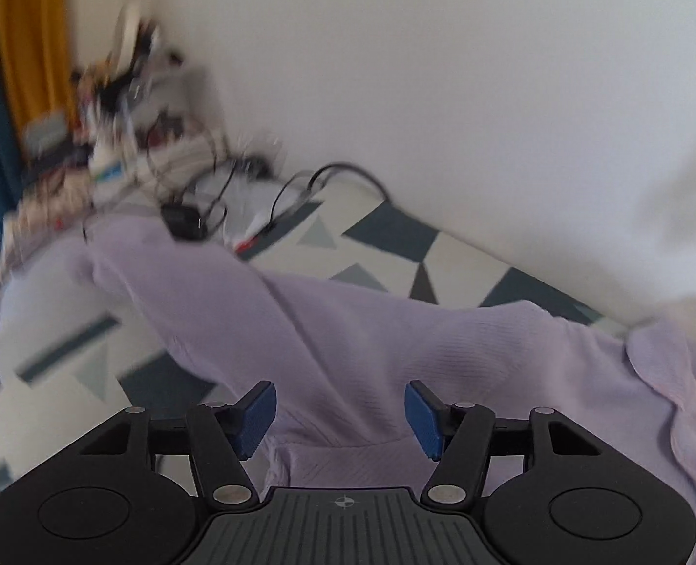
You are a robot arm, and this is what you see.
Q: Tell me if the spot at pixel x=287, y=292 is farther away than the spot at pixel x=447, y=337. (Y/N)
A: Y
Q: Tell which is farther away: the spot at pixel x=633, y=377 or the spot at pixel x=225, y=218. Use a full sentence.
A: In this photo, of the spot at pixel x=633, y=377 and the spot at pixel x=225, y=218, the more distant one is the spot at pixel x=225, y=218.
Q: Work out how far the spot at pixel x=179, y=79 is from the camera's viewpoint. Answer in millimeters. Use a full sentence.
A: The z-distance from the camera to the spot at pixel x=179, y=79 is 581 millimetres.
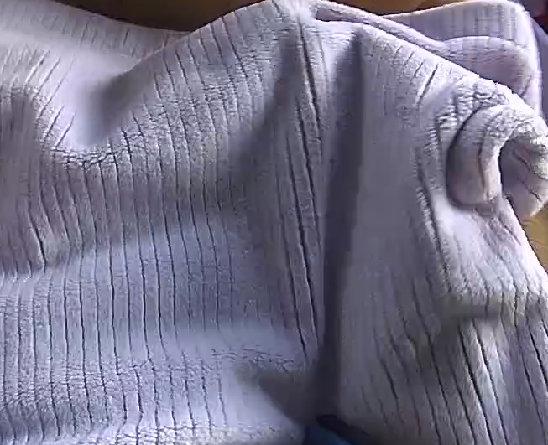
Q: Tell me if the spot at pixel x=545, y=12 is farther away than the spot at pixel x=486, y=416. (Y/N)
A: Y
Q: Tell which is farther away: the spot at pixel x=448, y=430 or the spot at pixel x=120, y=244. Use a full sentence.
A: In this photo, of the spot at pixel x=448, y=430 and the spot at pixel x=120, y=244, the more distant one is the spot at pixel x=120, y=244.
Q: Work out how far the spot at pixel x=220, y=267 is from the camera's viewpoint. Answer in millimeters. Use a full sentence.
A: The z-distance from the camera to the spot at pixel x=220, y=267 is 145 millimetres.
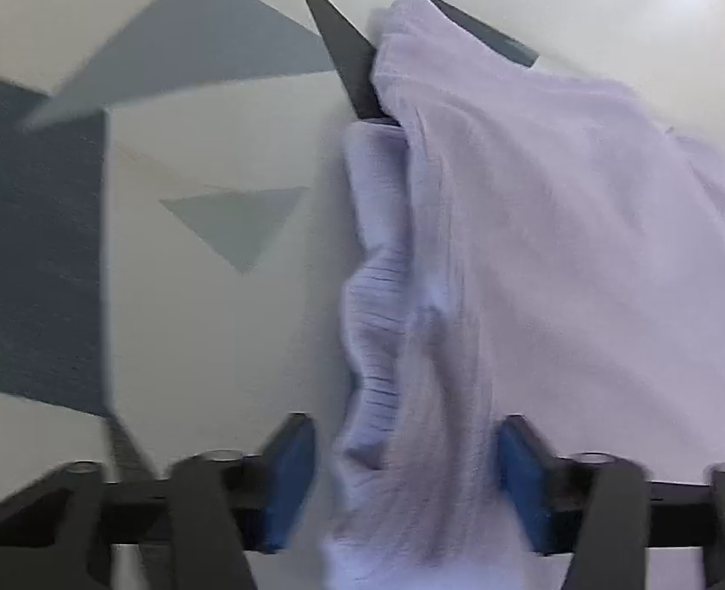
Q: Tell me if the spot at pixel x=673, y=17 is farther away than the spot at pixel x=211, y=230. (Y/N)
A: Y
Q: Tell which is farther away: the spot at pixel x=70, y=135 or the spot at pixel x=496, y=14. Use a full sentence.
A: In this photo, of the spot at pixel x=70, y=135 and the spot at pixel x=496, y=14, the more distant one is the spot at pixel x=496, y=14.
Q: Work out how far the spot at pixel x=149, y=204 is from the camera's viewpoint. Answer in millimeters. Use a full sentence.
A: The z-distance from the camera to the spot at pixel x=149, y=204 is 227 millimetres.
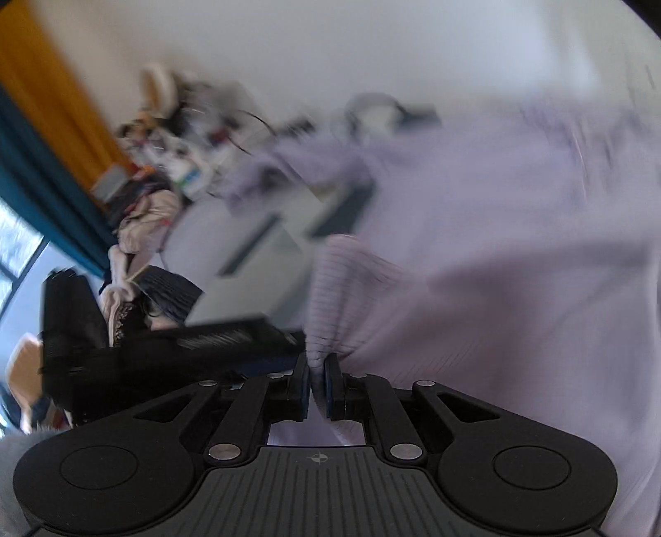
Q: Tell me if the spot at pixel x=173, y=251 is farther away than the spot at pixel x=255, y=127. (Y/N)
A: N
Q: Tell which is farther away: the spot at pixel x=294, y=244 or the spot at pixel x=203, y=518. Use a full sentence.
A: In this photo, of the spot at pixel x=294, y=244 and the spot at pixel x=203, y=518, the more distant one is the spot at pixel x=294, y=244.
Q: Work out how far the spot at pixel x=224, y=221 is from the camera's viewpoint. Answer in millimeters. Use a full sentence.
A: The z-distance from the camera to the spot at pixel x=224, y=221 is 556 millimetres.
